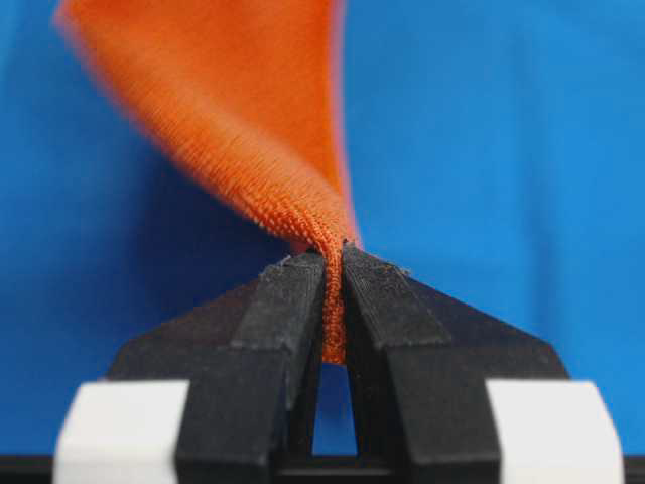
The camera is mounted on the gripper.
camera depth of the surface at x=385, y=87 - 0.33 m
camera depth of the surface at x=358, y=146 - 0.31 m
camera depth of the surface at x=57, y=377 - 0.28 m
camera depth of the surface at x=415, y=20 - 0.34 m
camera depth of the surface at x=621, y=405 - 0.28 m
